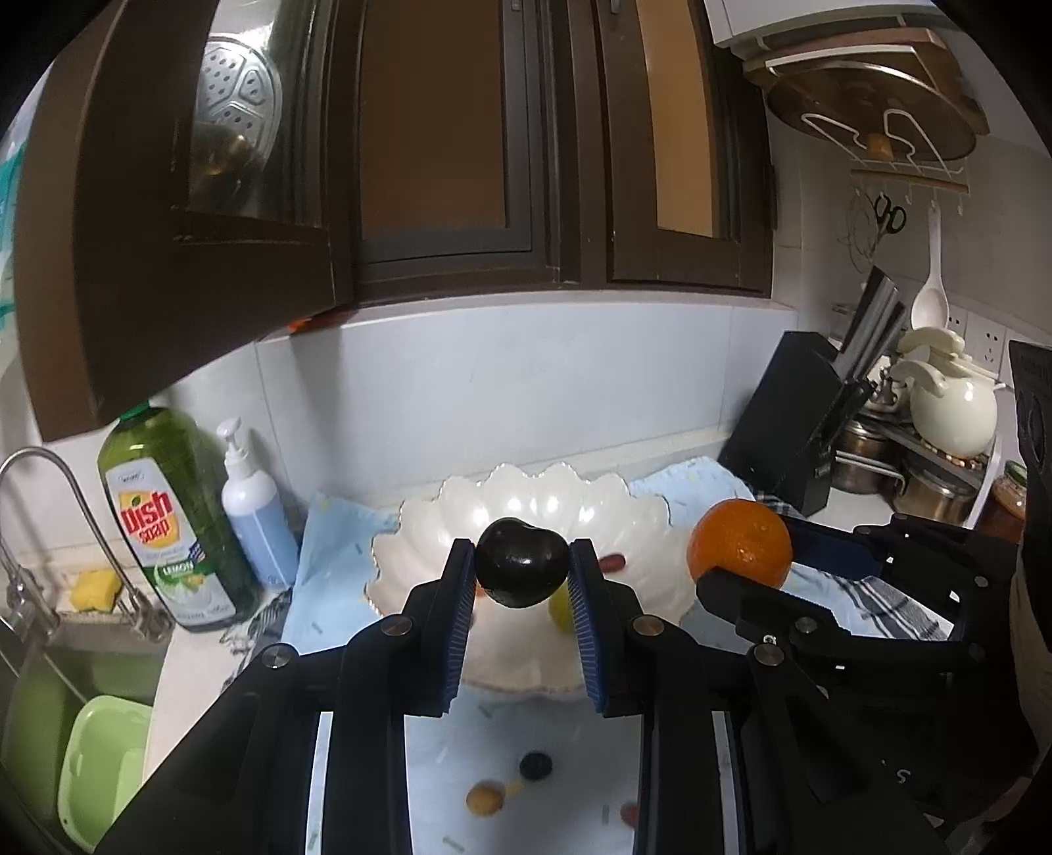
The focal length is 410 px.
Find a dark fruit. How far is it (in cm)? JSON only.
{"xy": [520, 562], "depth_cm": 11.2}
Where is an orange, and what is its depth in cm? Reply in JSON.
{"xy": [743, 538], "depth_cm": 12.9}
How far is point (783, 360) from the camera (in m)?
0.417
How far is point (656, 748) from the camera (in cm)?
4.7
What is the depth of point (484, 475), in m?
0.473
